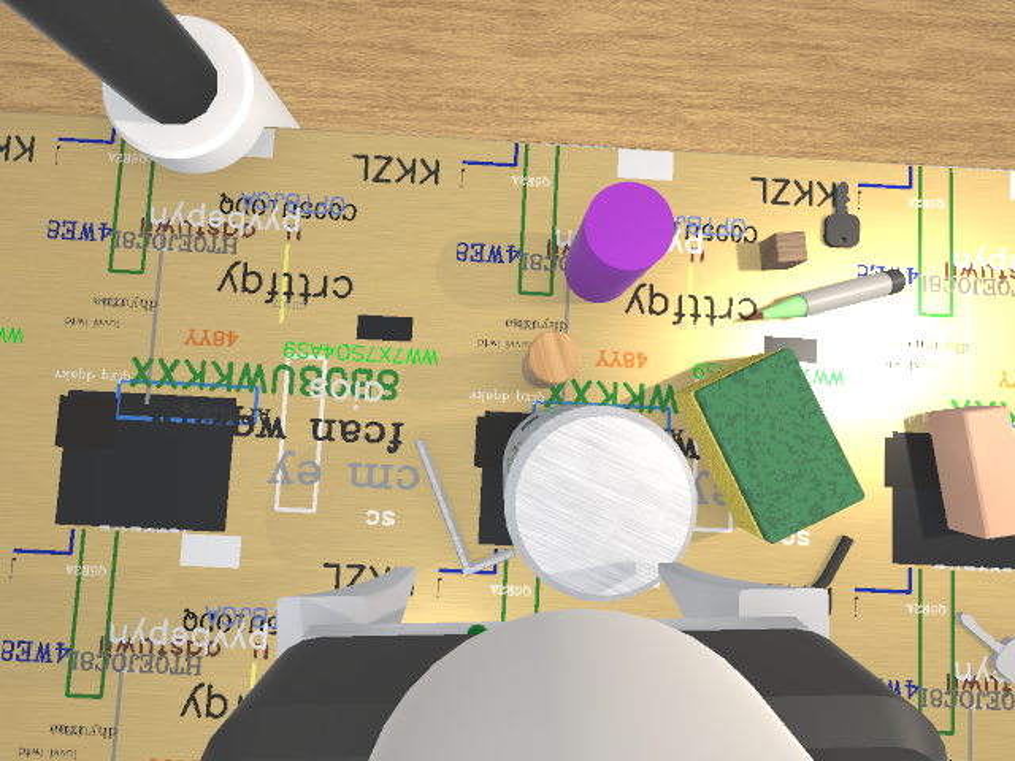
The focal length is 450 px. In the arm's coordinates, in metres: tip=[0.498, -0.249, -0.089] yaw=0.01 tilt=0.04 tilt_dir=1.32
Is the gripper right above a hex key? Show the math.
Hex key: at (451, 522)
Where the gripper would land: (535, 561)
Gap right in the picture ≈ -0.043 m
Gap up in the picture ≈ -0.012 m, ignoring height (the point only appears above the landing spot because of the viewpoint)
Picture right, in the arm's axes = (cos(yaw), sin(yaw)) = (cos(0.01), sin(0.01)) = (1.000, 0.010)
Picture up, in the arm's axes = (-sin(yaw), cos(yaw)) = (-0.010, 1.000)
Move = gap right * picture right + gap up * picture up = -0.043 * (1.000, 0.010) + (-0.012) * (-0.010, 1.000) = (-0.043, -0.012) m
New position = tip + move = (0.498, -0.249) + (-0.043, -0.012) = (0.455, -0.261) m
Distance to move = sqrt((-0.043)^2 + (-0.012)^2) = 0.045 m
Lined up (within 0.02 m)? 0.045 >= 0.02, so no
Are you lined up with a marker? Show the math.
Marker: at (836, 295)
Where the gripper would land: (535, 561)
Gap right in the picture ≈ 0.190 m
Gap up in the picture ≈ 0.121 m
Picture right, in the arm's axes = (cos(yaw), sin(yaw)) = (cos(0.01), sin(0.01)) = (1.000, 0.010)
Picture up, in the arm's axes = (-sin(yaw), cos(yaw)) = (-0.010, 1.000)
Move = gap right * picture right + gap up * picture up = 0.190 * (1.000, 0.010) + 0.121 * (-0.010, 1.000) = (0.189, 0.123) m
New position = tip + move = (0.498, -0.249) + (0.189, 0.123) = (0.687, -0.126) m
Distance to move = sqrt(0.189^2 + 0.123^2) = 0.225 m
Lined up (within 0.02 m)? 0.225 >= 0.02, so no
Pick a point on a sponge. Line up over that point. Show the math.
Sponge: at (769, 446)
Where the gripper would land: (535, 561)
Gap right in the picture ≈ 0.133 m
Gap up in the picture ≈ 0.034 m
Picture right, in the arm's axes = (cos(yaw), sin(yaw)) = (cos(0.01), sin(0.01)) = (1.000, 0.010)
Picture up, in the arm's axes = (-sin(yaw), cos(yaw)) = (-0.010, 1.000)
Move = gap right * picture right + gap up * picture up = 0.133 * (1.000, 0.010) + 0.034 * (-0.010, 1.000) = (0.133, 0.035) m
New position = tip + move = (0.498, -0.249) + (0.133, 0.035) = (0.631, -0.214) m
Distance to move = sqrt(0.133^2 + 0.035^2) = 0.138 m
Already lined up (within 0.02 m)? 0.138 >= 0.02, so no
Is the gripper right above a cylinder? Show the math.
Cylinder: at (551, 360)
Where the gripper would land: (535, 561)
Gap right in the picture ≈ 0.013 m
Gap up in the picture ≈ 0.080 m
Picture right, in the arm's axes = (cos(yaw), sin(yaw)) = (cos(0.01), sin(0.01)) = (1.000, 0.010)
Picture up, in the arm's axes = (-sin(yaw), cos(yaw)) = (-0.010, 1.000)
Move = gap right * picture right + gap up * picture up = 0.013 * (1.000, 0.010) + 0.080 * (-0.010, 1.000) = (0.012, 0.080) m
New position = tip + move = (0.498, -0.249) + (0.012, 0.080) = (0.510, -0.169) m
Distance to move = sqrt(0.012^2 + 0.080^2) = 0.081 m
Lined up (within 0.02 m)? 0.081 >= 0.02, so no
